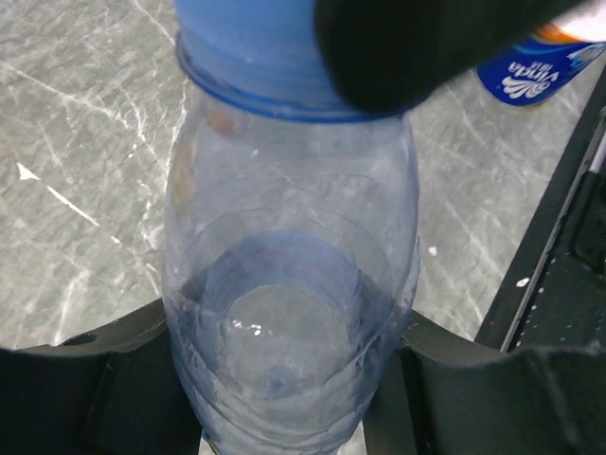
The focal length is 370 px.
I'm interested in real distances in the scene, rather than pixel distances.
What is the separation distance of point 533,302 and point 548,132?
215 mm

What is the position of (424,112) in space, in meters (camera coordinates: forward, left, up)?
(0.421, -0.140, 0.134)

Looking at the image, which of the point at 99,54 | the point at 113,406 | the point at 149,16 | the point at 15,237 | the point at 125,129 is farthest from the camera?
the point at 149,16

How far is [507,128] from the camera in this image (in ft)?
1.41

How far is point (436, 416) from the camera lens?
0.198 ft

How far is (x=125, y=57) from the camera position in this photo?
0.39m

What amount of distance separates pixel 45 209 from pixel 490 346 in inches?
16.56

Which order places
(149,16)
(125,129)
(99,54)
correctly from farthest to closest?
(149,16) > (99,54) > (125,129)

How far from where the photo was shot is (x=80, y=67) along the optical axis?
379 mm

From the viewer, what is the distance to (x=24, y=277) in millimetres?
302

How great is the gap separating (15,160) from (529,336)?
1.650 ft

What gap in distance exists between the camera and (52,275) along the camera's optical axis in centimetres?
30.6

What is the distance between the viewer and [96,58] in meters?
0.39

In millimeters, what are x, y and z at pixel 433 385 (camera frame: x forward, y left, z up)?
(61, -22, -26)

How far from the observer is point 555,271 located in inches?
14.64

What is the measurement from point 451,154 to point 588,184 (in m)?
0.16

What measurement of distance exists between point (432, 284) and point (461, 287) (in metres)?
0.03

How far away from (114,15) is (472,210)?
1.465 feet

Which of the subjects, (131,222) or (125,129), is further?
(125,129)

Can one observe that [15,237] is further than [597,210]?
No

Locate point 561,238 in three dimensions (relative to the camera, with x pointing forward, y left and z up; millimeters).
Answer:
(388, -275, -9)

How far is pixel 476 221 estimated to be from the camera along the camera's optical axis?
0.38 meters

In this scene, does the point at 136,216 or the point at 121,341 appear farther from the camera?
the point at 136,216
